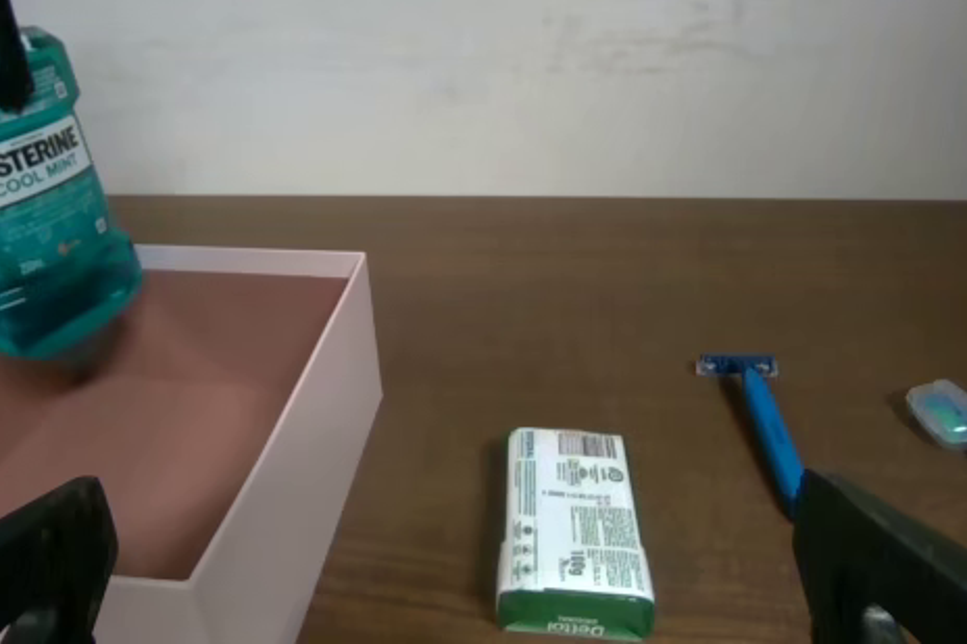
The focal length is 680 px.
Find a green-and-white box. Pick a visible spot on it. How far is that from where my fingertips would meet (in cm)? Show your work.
Where the fingertips would meet: pixel (434, 514), depth ~ 9.5 cm
Green-and-white box: pixel (574, 572), depth ~ 24.7 cm
Ahead = object depth - fingertip depth = 24.7 - 9.5 = 15.2 cm
Right of the fingertips ~ 5.1 cm
Down from the fingertips ~ 7.8 cm
Total distance = sqrt(ahead**2 + right**2 + down**2) = sqrt(15.2**2 + 5.1**2 + 7.8**2) = 17.8 cm
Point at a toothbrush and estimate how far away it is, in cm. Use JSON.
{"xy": [957, 424], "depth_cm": 32.5}
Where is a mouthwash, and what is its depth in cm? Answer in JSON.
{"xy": [5, 165], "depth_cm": 26.8}
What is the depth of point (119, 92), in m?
0.63
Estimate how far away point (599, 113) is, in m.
0.58
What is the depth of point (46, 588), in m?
0.08
